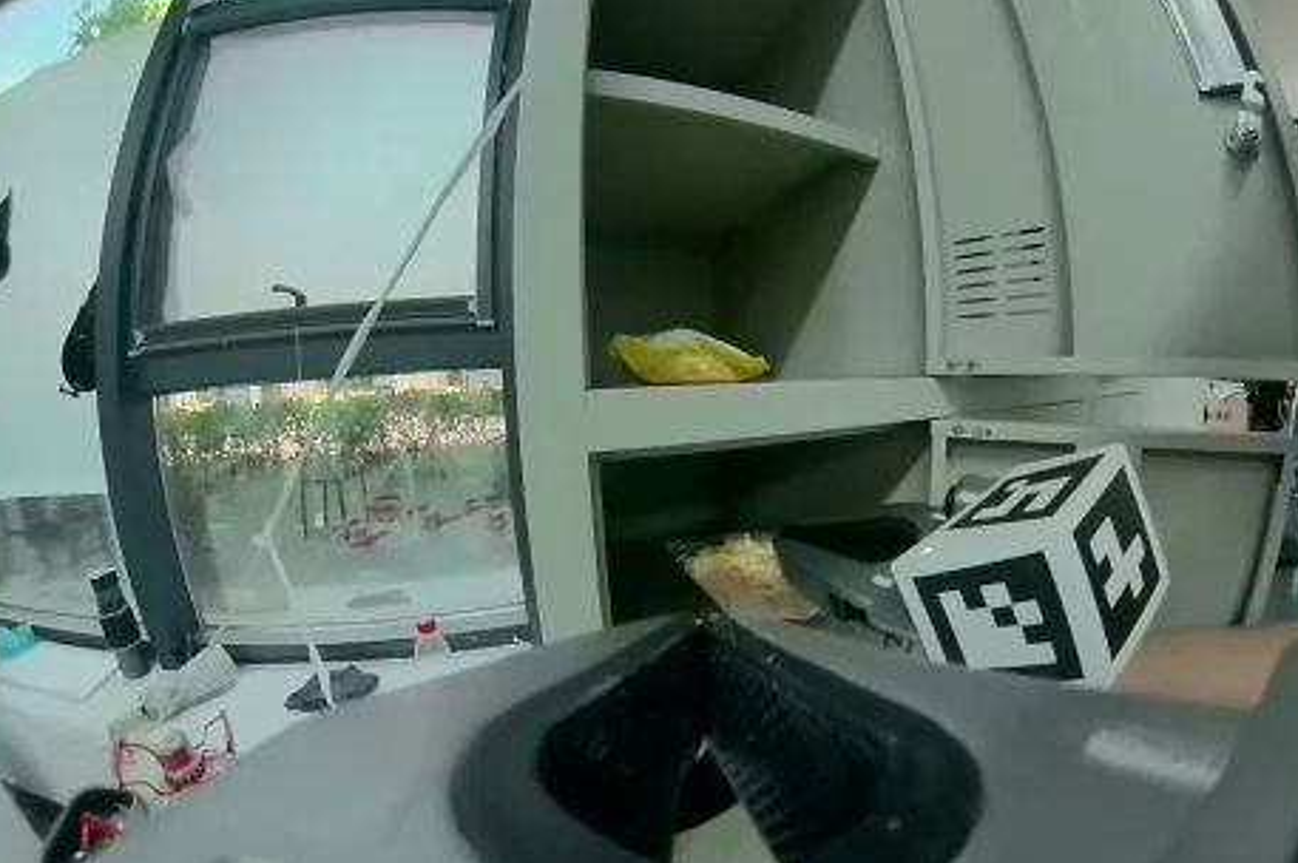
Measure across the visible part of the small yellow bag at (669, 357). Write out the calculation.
Real span ≈ 12.3 cm
Edges: (612, 357), (756, 357)
Apparent span = 756 − 612 = 144 px
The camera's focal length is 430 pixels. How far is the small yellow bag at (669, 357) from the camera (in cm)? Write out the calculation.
Distance from the camera = focal length × real span / apparent span = 430 × 12.3 / 144 = 36.7 cm
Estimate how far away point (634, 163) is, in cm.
35.1
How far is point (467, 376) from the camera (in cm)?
84.0
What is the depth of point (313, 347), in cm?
65.3
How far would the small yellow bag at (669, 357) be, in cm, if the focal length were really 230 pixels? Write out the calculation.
Distance from the camera = focal length × real span / apparent span = 230 × 12.3 / 144 = 19.6 cm
